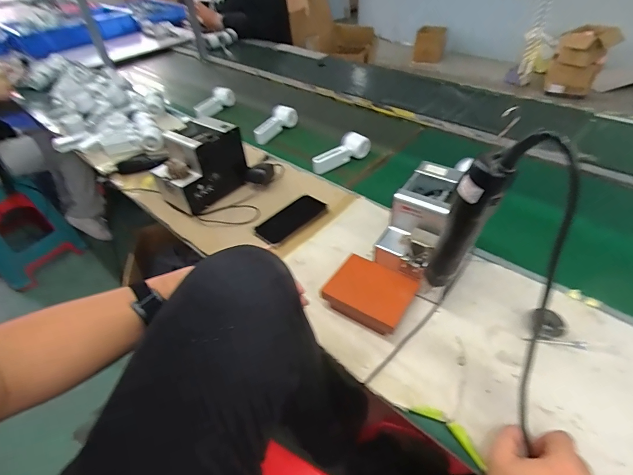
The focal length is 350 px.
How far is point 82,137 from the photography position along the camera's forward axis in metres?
1.233

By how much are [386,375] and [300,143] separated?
0.809 meters

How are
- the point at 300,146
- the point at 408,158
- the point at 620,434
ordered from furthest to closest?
the point at 300,146 → the point at 408,158 → the point at 620,434

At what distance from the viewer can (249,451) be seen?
39.6 centimetres

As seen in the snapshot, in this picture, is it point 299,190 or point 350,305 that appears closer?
point 350,305

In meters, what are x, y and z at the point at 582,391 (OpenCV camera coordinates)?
(0.354, 0.206, 0.465)

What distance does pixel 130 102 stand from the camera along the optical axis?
1349 mm

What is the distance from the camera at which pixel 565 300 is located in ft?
1.837

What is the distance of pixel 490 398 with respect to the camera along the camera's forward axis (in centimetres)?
46.2

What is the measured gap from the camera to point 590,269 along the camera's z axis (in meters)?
0.694

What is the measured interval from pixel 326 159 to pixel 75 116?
102.5 cm

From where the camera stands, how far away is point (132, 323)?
1.433ft

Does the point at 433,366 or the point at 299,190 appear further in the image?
the point at 299,190

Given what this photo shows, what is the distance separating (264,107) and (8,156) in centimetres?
167.9

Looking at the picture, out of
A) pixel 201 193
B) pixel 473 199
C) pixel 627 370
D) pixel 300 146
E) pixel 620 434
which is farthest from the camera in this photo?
pixel 300 146

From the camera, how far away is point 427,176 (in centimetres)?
61.6

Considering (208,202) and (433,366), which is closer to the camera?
(433,366)

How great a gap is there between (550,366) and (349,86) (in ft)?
4.597

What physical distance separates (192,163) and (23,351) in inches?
20.34

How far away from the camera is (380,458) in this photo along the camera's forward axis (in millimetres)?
955

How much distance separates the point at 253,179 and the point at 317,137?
33.4 cm

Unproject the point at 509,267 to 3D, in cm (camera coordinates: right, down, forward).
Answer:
(35.3, 5.5, 63.8)

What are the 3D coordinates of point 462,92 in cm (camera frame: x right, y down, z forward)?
(54.9, -54.6, 131.1)
